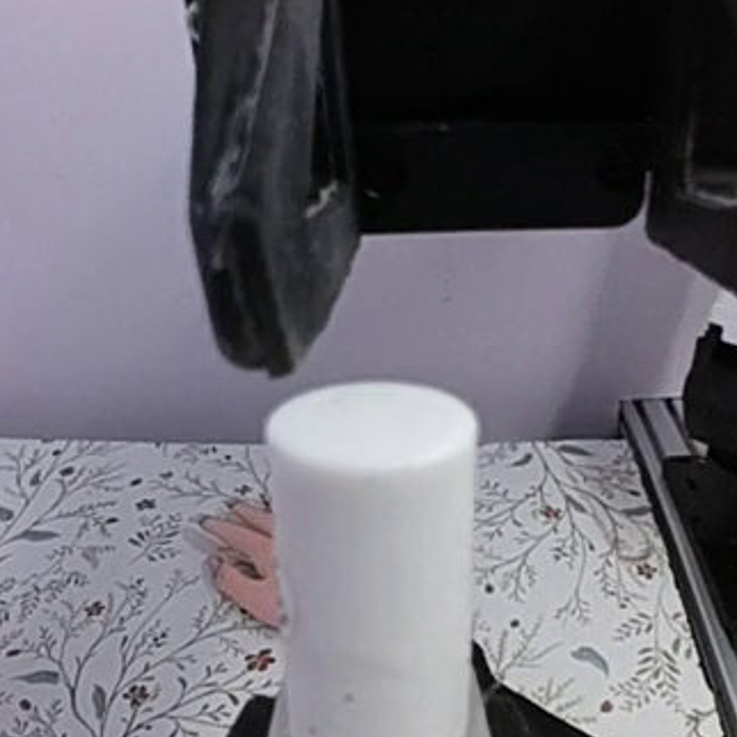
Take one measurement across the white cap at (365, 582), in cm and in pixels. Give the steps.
True size ≈ 1.3 cm
Edges: (282, 582), (470, 582)
Size in the image = 470 - 282 = 188 px
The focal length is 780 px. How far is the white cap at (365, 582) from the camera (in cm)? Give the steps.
Distance from the camera = focal length × true size / size in the image = 780 × 1.3 / 188 = 5.4 cm
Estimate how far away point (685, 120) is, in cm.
10.3
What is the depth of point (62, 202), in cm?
68.2
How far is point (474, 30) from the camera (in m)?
0.117
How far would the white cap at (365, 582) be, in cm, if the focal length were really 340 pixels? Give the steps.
Distance from the camera = focal length × true size / size in the image = 340 × 1.3 / 188 = 2.4 cm
